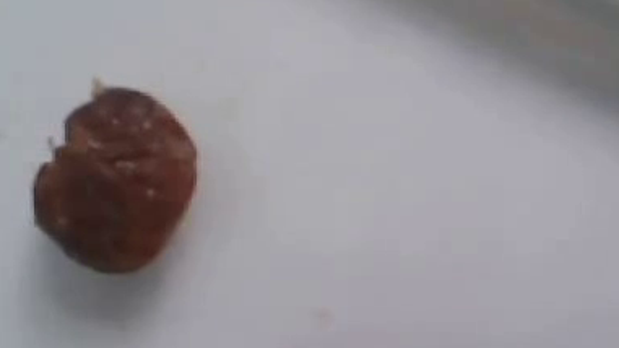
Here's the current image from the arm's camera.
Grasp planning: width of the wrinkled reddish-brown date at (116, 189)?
1.7cm.
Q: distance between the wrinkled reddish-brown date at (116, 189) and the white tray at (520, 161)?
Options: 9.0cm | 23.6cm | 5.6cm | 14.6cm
5.6cm
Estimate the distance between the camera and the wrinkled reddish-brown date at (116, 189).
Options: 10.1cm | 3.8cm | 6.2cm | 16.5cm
10.1cm
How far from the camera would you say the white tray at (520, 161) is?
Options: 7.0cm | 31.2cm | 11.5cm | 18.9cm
11.5cm
